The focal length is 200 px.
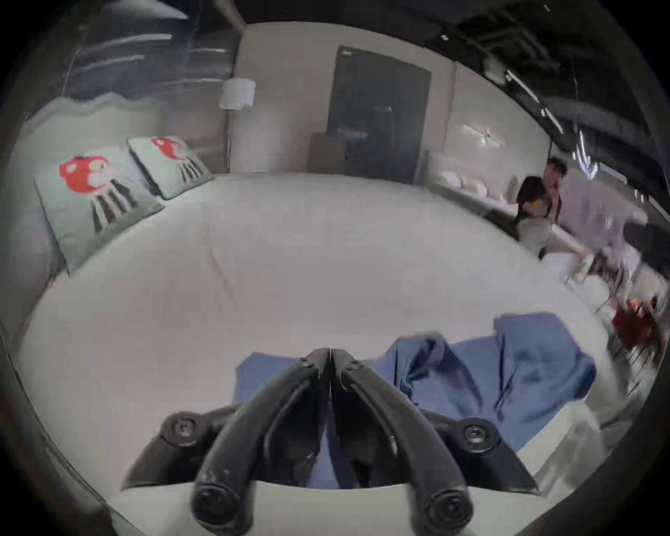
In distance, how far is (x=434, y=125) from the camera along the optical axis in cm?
229.5

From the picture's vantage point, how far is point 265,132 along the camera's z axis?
6.963 ft

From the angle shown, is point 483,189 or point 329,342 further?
point 483,189

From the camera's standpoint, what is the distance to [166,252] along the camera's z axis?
0.967ft

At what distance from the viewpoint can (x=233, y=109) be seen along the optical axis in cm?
148.5

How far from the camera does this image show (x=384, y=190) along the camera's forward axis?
94.2cm

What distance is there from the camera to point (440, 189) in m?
2.348

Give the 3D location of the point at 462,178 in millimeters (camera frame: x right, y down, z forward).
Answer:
(1848, -1302, 2323)

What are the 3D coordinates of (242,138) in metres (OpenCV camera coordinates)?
(-1.235, -1.723, 2.098)

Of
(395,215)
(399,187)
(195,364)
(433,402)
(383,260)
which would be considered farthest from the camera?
(399,187)

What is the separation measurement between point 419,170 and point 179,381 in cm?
340.8

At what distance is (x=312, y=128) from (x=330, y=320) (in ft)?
9.124

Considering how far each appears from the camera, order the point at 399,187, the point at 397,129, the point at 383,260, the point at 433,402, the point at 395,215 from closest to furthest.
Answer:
the point at 433,402 < the point at 383,260 < the point at 395,215 < the point at 399,187 < the point at 397,129

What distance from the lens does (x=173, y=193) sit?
625mm

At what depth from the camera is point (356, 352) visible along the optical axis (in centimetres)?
18.7

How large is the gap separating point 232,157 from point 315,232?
8.739 ft

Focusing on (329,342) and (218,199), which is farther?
(218,199)

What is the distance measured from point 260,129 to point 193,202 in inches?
88.86

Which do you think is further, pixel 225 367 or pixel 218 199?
pixel 218 199

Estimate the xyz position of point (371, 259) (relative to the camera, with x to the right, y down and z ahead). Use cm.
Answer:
(6.3, -1.5, 34.4)

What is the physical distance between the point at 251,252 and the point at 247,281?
8.0 centimetres

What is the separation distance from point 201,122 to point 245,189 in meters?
1.661

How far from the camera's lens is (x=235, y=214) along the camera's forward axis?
0.470m
